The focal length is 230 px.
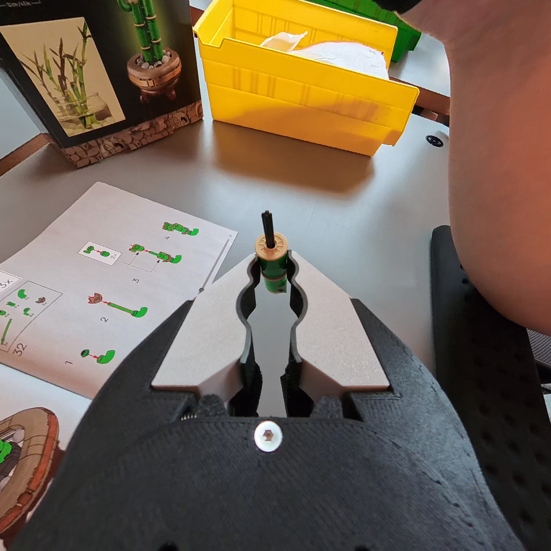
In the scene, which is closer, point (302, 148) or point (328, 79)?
point (328, 79)

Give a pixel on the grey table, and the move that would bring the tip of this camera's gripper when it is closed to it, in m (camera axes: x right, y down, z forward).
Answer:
[298,203], offset (0.031, -0.082, 0.155)

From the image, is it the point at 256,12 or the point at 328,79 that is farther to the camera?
the point at 256,12

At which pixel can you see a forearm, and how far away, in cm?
[500,149], 15.0 cm

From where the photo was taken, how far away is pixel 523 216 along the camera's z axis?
0.17 metres

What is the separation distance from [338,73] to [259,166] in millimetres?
143

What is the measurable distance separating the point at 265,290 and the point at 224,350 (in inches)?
6.61

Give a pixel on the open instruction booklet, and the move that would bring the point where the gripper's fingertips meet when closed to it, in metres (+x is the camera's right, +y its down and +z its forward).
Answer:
(113, 283), offset (-0.152, 0.022, 0.065)

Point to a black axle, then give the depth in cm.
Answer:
(267, 228), 11.1 cm

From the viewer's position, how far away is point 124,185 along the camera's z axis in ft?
0.90

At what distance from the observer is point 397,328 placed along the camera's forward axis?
24.5 centimetres

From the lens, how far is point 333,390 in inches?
2.52

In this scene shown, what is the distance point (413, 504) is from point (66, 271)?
284 mm

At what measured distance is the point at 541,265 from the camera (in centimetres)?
18.2

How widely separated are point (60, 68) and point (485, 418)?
1.597 feet

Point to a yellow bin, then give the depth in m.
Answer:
(298, 80), 0.297 m

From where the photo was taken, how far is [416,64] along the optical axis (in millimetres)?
550

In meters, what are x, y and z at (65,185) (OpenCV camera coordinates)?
(-0.237, -0.101, 0.261)

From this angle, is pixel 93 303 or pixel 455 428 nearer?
pixel 455 428

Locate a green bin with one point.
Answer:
[399,27]

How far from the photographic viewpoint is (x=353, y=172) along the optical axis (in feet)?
1.17

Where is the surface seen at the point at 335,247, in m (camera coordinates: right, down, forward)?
(0.074, -0.035, 0.283)

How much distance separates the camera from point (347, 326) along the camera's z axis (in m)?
0.08
